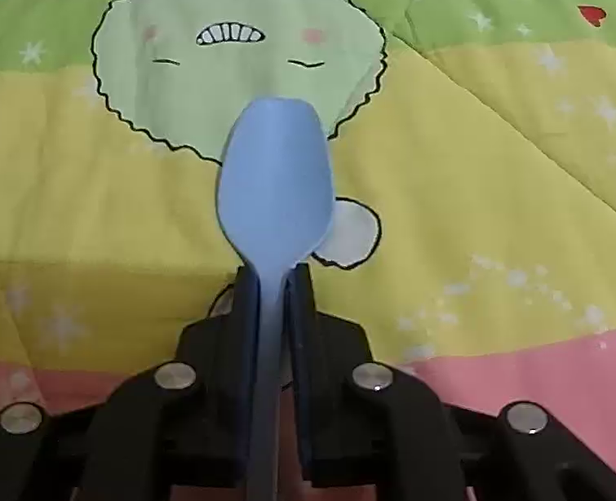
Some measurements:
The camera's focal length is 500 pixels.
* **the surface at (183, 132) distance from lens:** 154 millimetres
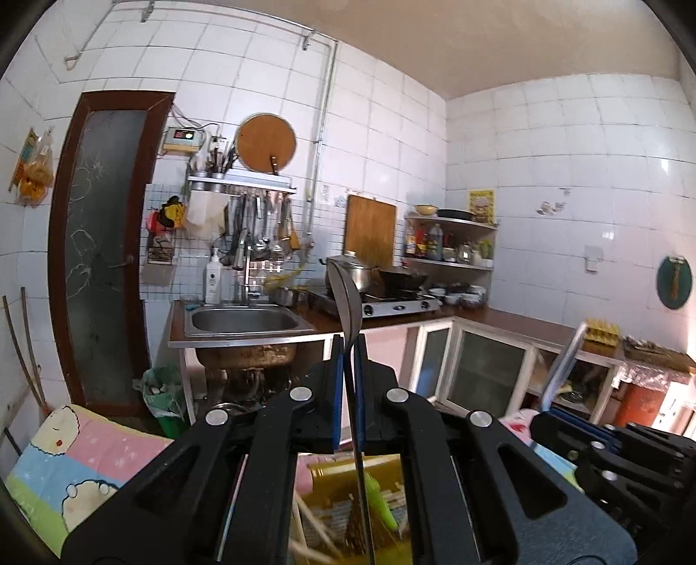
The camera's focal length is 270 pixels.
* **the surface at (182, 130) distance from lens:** 1035 millimetres
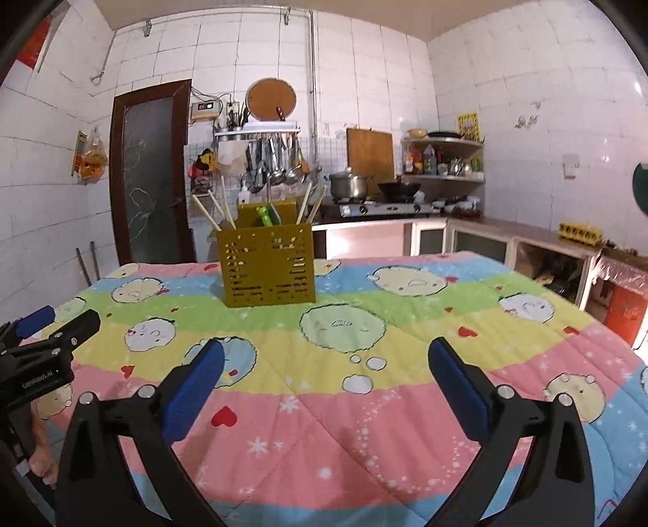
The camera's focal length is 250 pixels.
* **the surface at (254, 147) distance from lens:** 1512 millimetres
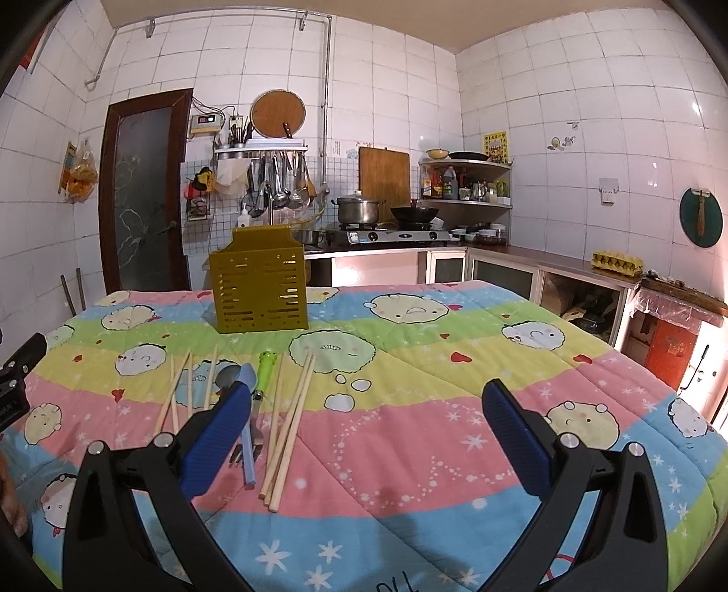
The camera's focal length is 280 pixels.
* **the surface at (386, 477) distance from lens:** 170 millimetres
